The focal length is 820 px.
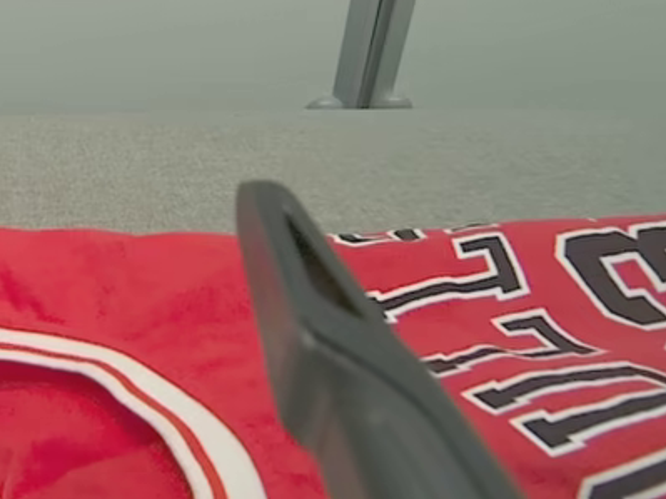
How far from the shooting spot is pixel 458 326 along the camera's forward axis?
0.28 m

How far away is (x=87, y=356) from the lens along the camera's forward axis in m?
0.24

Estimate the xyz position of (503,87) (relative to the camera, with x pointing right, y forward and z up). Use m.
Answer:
(0.169, 0.902, 0.167)

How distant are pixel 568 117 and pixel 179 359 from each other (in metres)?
0.38

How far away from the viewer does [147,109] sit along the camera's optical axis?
2.512ft

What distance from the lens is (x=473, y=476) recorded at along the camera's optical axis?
74 mm

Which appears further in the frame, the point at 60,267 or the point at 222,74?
the point at 222,74

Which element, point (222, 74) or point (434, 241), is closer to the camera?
point (434, 241)

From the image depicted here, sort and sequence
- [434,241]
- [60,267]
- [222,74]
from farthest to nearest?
[222,74] > [434,241] > [60,267]

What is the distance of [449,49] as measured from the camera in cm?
85.8

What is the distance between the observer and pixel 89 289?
0.878ft

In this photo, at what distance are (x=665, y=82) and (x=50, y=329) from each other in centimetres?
84.6

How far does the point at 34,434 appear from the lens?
9.00 inches

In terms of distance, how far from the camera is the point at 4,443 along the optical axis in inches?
9.10

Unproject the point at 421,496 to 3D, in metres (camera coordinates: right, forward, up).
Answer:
(0.006, 0.072, -0.020)

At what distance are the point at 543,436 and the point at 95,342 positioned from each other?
0.12 meters

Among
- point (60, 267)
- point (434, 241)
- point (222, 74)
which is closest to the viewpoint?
point (60, 267)

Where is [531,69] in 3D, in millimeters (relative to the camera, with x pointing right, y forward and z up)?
(196, 899, 185)

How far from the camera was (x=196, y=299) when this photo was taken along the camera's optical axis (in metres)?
0.26

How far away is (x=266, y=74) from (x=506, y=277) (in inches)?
21.44

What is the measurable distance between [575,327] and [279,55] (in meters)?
0.56

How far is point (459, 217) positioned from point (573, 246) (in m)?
0.10
